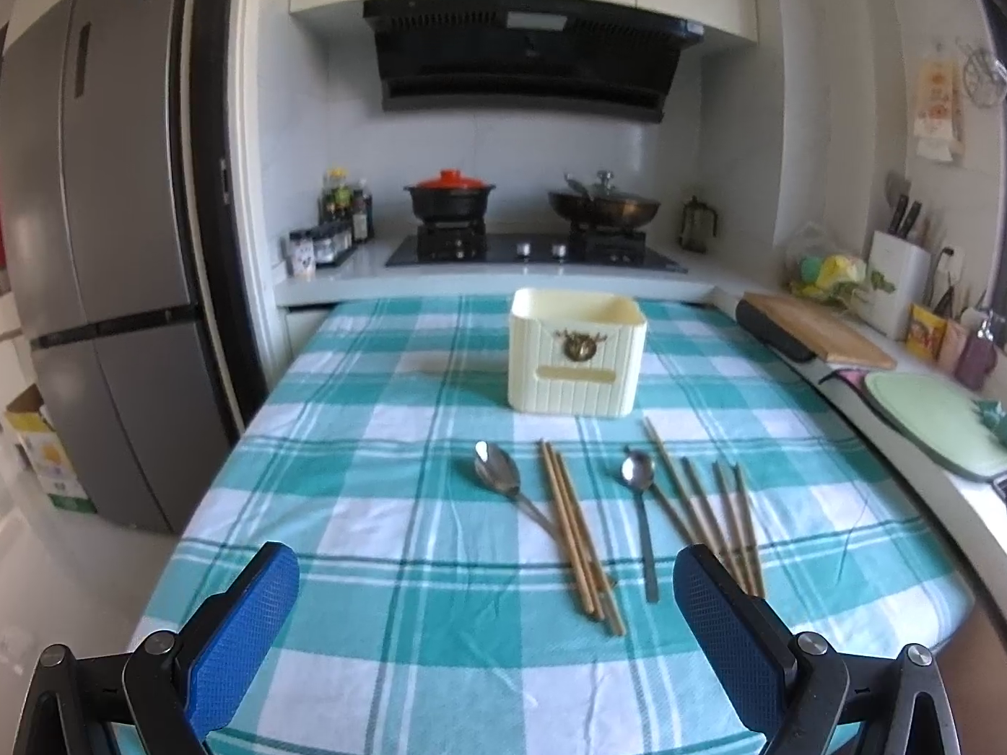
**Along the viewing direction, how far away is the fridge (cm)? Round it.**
94

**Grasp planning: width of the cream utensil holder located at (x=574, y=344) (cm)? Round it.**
16

